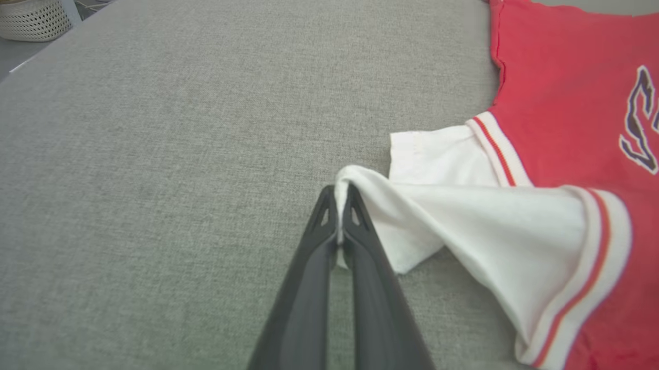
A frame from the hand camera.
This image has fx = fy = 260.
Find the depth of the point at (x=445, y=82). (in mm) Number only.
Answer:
174
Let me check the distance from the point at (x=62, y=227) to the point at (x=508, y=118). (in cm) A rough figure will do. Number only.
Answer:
25
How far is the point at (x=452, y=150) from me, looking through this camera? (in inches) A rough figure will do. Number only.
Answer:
5
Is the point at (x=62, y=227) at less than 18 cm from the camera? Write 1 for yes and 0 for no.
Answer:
1
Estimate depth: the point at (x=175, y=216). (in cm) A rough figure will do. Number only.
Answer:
12
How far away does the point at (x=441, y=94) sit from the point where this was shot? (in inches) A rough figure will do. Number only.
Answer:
7
